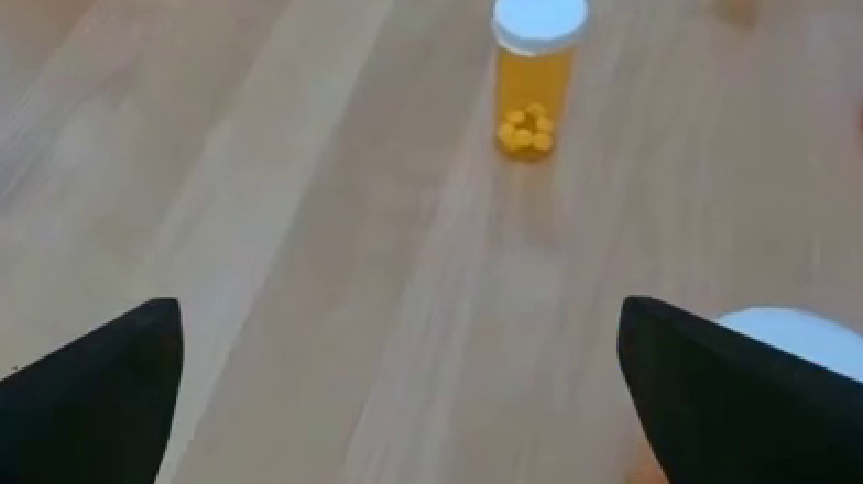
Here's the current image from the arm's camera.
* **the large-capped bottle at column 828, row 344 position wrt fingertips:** right 9 cm; down 2 cm; forward 3 cm
